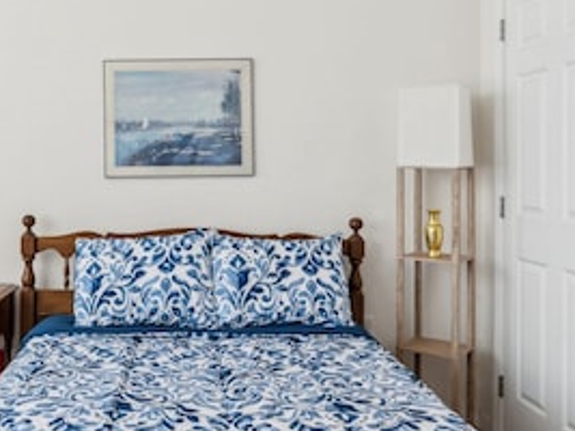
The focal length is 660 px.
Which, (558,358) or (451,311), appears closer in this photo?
(558,358)

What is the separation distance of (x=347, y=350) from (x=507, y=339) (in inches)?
44.1

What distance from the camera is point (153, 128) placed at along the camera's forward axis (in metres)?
3.37

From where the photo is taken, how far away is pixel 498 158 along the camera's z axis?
11.5 feet

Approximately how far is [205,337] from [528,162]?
1677 mm

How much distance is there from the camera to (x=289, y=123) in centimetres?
352

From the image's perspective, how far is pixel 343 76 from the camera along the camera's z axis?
11.7ft

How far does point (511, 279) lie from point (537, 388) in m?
0.50

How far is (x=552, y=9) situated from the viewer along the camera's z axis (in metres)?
3.08

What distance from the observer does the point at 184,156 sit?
11.2ft

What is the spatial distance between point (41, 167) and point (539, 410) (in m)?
2.60

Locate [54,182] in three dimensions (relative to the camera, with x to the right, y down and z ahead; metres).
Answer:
(-1.23, -0.17, 3.31)

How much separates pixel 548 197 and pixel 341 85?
3.60 feet

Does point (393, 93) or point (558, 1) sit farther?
point (393, 93)

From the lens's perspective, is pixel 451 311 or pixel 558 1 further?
pixel 451 311

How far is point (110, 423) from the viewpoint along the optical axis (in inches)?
73.6

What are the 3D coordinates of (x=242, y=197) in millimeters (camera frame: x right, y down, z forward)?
(-256, -104, 3504)

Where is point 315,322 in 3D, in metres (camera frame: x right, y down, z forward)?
(0.10, 0.47, 3.09)

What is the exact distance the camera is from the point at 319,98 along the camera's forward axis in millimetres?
3537

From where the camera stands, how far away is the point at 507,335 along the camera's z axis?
3540mm

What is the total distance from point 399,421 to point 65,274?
77.5 inches
